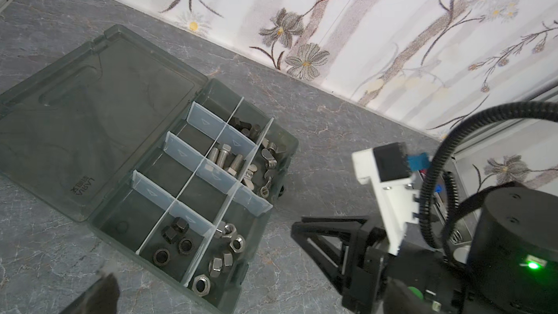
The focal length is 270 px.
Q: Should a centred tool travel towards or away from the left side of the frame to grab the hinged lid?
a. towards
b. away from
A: a. towards
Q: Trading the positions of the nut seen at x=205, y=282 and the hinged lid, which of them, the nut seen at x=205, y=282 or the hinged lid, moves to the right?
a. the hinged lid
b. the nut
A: a. the hinged lid
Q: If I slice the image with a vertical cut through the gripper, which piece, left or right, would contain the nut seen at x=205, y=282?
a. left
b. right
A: a. left
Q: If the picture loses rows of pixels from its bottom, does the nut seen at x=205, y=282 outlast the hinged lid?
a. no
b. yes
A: a. no
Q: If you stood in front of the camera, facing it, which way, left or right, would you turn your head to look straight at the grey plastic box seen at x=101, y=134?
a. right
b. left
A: a. right
